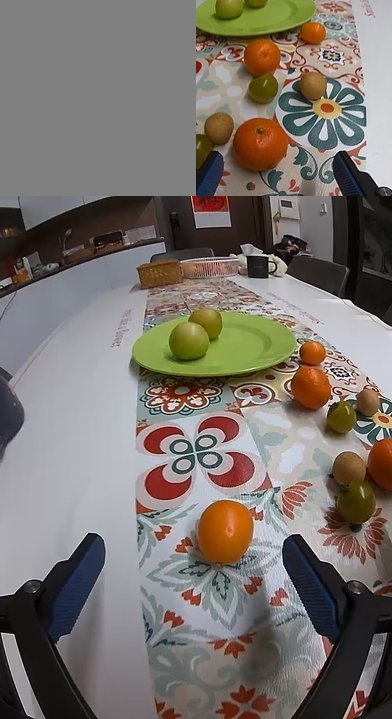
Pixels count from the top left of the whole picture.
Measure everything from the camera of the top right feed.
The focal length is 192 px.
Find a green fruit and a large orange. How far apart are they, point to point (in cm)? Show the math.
Green fruit: at (196, 150), depth ≈ 13.5 cm
Large orange: at (260, 144), depth ≈ 13.0 cm
Gap across the image ≈ 5.1 cm
Depth gap = 13.5 - 13.0 = 0.5 cm
Straight-line distance = sqrt(gap across the image^2 + depth gap^2) = sqrt(5.1^2 + 0.5^2) = 5.1 cm
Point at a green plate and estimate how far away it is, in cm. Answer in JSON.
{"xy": [275, 18], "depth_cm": 29.9}
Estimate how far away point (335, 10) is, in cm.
34.7
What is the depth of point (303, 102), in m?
0.193
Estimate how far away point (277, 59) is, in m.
0.200
